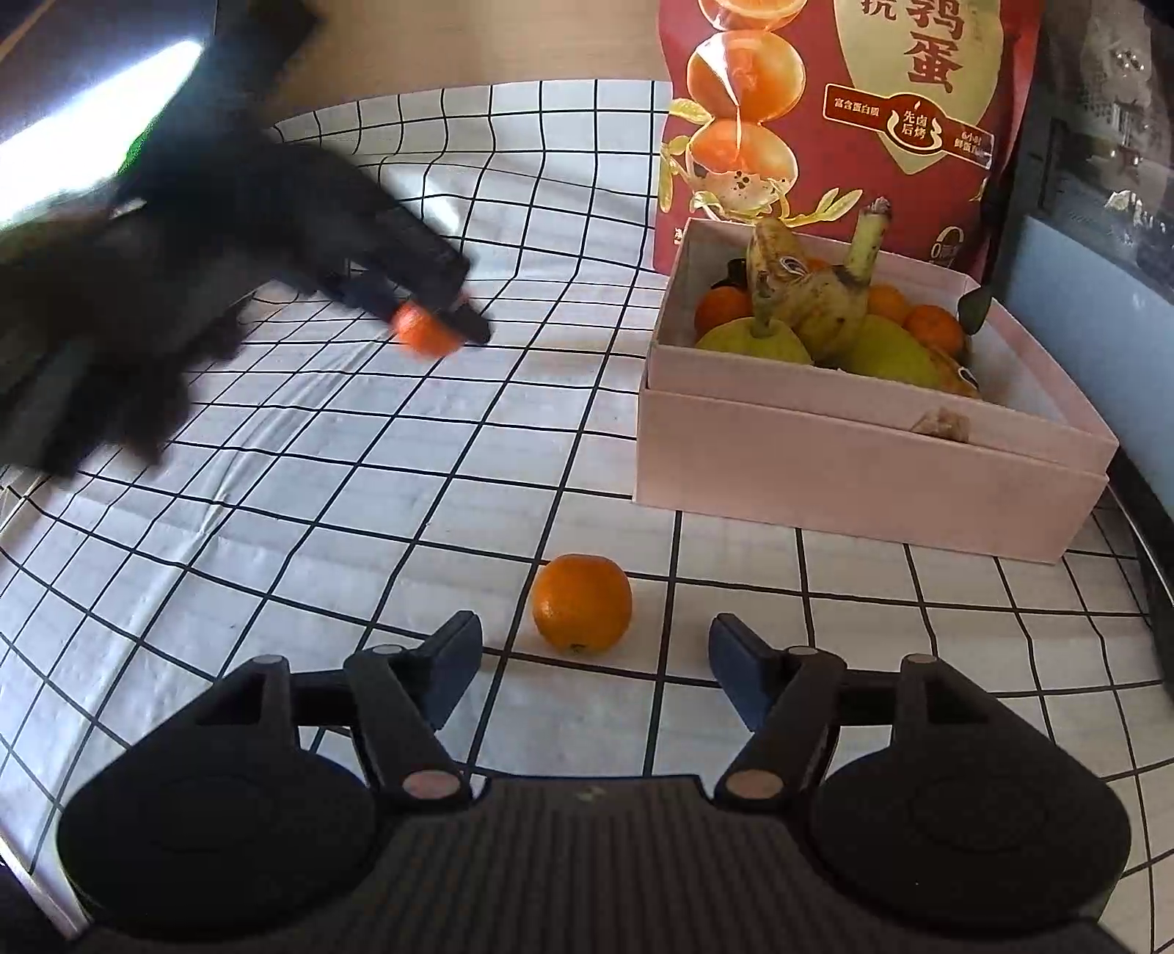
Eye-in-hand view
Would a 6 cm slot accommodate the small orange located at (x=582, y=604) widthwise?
yes

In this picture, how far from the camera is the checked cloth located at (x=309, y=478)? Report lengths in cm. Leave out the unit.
22.3

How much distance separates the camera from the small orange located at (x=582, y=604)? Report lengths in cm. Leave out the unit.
14.8

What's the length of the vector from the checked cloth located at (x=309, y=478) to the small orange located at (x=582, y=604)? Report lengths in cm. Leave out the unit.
15.0

